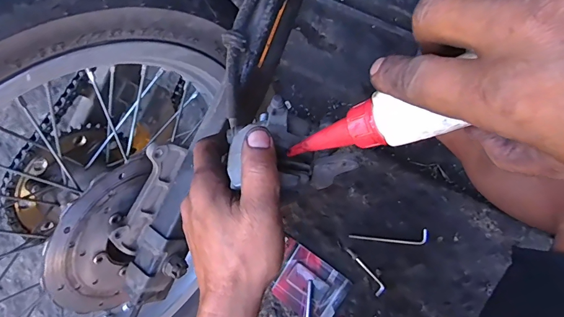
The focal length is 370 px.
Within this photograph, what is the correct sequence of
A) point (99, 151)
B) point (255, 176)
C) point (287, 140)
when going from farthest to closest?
point (99, 151) > point (287, 140) > point (255, 176)

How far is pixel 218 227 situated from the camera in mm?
253

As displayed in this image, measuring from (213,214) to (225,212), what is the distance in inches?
0.44

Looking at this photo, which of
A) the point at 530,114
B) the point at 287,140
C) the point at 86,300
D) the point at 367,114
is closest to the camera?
the point at 530,114

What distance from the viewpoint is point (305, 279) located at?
2.298 feet

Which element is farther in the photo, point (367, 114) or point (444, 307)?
point (444, 307)

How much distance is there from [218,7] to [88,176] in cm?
26.9

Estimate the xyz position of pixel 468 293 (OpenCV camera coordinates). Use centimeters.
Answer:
(34.2, 24.9, 68.3)

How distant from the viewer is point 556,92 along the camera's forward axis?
11.0 cm

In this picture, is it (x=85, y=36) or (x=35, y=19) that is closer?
(x=35, y=19)

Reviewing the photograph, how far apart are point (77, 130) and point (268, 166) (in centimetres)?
33.8

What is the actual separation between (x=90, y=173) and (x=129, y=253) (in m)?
0.134

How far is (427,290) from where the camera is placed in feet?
2.263

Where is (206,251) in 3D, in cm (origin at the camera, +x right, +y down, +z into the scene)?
(-5.3, 6.6, 26.1)

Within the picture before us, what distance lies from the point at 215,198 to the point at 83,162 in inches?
11.87

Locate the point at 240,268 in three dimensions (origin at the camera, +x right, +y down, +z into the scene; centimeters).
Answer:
(-2.8, 7.4, 25.1)

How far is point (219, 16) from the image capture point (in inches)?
15.67

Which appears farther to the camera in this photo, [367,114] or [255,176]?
[255,176]

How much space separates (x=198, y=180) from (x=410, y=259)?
0.553 meters

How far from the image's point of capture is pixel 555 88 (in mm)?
110

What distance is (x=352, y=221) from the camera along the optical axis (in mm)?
726

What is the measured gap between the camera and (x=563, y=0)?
108mm

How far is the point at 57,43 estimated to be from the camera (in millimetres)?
293
